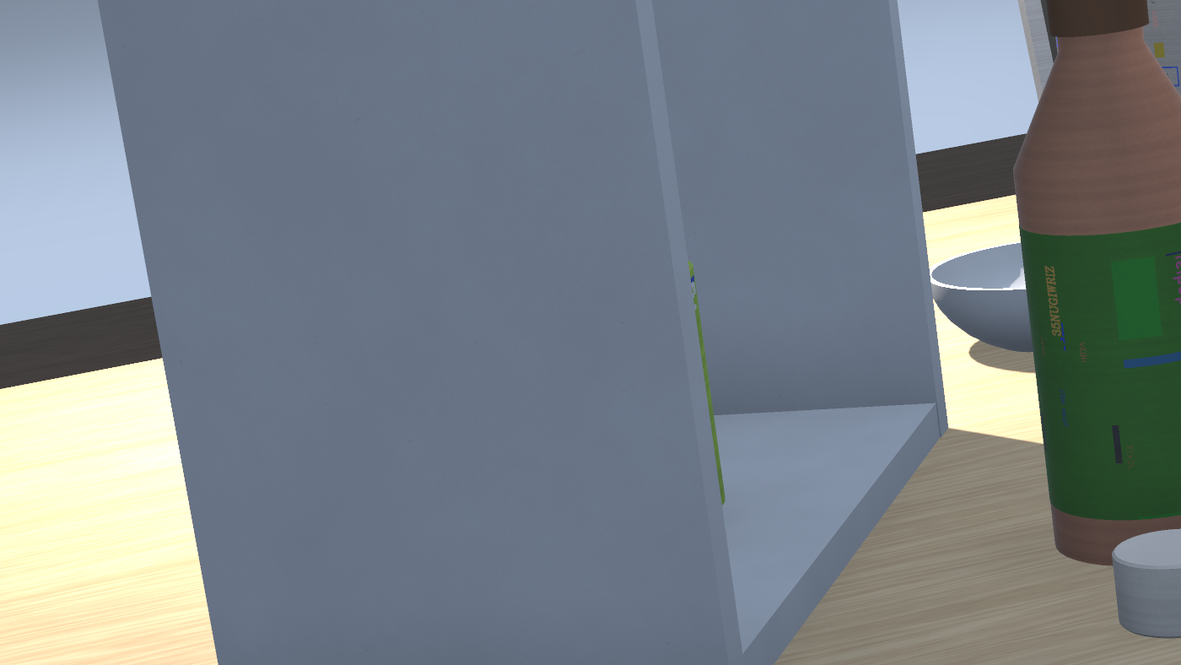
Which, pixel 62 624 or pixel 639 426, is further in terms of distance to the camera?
pixel 62 624

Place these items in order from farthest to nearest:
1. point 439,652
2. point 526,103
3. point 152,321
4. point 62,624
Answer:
point 152,321 → point 62,624 → point 439,652 → point 526,103

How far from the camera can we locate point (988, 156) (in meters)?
5.500

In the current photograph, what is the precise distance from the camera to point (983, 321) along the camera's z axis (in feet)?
3.619

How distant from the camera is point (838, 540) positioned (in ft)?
2.854

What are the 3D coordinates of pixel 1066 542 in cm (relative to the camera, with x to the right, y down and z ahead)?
(15.0, 6.6, 85.2)

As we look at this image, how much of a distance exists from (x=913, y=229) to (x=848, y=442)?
85 millimetres

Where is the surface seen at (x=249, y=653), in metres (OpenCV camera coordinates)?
(-0.101, 0.095, 0.803)

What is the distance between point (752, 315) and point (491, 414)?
0.930 feet

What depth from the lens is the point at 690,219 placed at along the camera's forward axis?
3.359ft

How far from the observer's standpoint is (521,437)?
2.482 ft

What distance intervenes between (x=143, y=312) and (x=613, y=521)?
14.695 ft

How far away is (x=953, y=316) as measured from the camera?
1.116 meters

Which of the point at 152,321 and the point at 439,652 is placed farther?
the point at 152,321

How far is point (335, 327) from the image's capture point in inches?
30.20

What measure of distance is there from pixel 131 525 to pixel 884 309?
1.000 feet

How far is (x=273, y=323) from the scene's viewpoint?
0.773 metres

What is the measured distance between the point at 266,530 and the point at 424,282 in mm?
94

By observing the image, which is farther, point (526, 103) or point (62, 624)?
point (62, 624)

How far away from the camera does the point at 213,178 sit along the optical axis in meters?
0.768

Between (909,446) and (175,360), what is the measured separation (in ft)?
0.978

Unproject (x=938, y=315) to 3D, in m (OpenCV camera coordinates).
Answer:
(0.156, -0.008, 1.215)

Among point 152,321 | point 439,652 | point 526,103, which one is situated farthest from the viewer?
point 152,321
